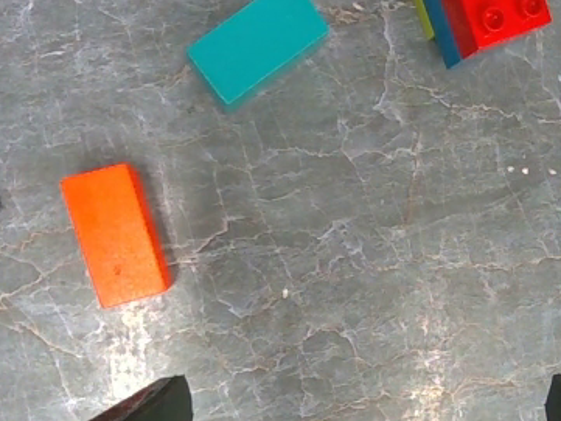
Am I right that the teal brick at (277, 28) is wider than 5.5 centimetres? No
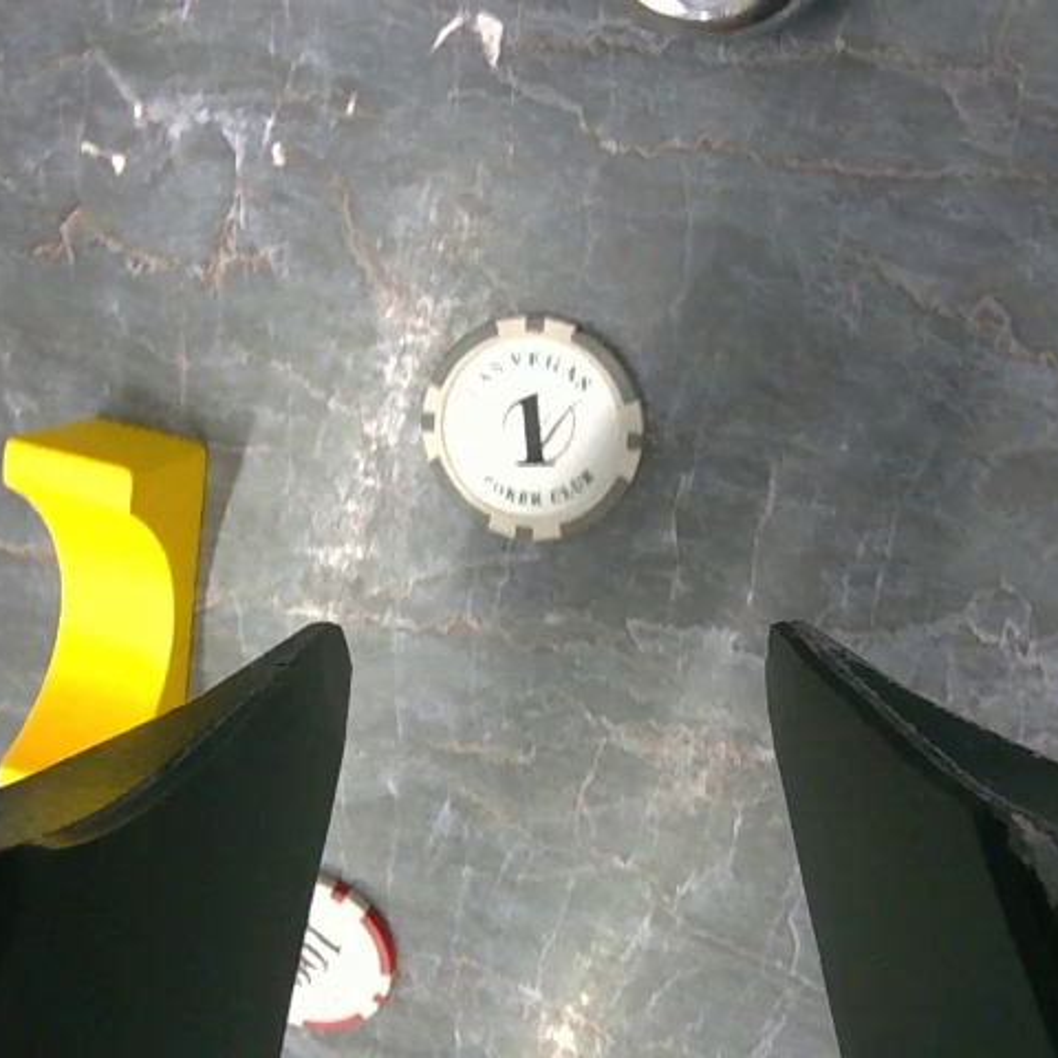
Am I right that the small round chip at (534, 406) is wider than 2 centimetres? Yes
